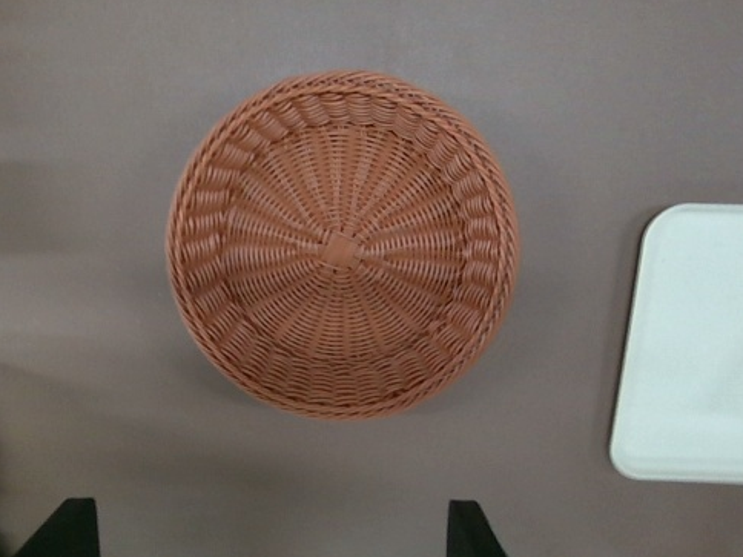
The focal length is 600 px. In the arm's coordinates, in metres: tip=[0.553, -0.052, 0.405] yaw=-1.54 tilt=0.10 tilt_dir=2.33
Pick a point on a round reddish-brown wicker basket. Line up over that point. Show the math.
Round reddish-brown wicker basket: pixel (343, 241)
Where the gripper would land: (337, 277)
Gap right in the image: about 0.005 m
Gap up in the image: about 0.032 m
Image right, in the arm's axes = (cos(yaw), sin(yaw)) = (cos(-1.54), sin(-1.54)) = (0.031, -1.000)
Image up, in the arm's axes = (-sin(yaw), cos(yaw)) = (1.000, 0.031)
Move = gap right * image right + gap up * image up = 0.005 * (0.031, -1.000) + 0.032 * (1.000, 0.031) = (0.032, -0.004) m
New position = tip + move = (0.553, -0.052) + (0.032, -0.004) = (0.585, -0.056) m
Distance to move = sqrt(0.032^2 + (-0.004)^2) = 0.032 m
Lined up to begin with (within 0.02 m)? 0.032 >= 0.02, so no
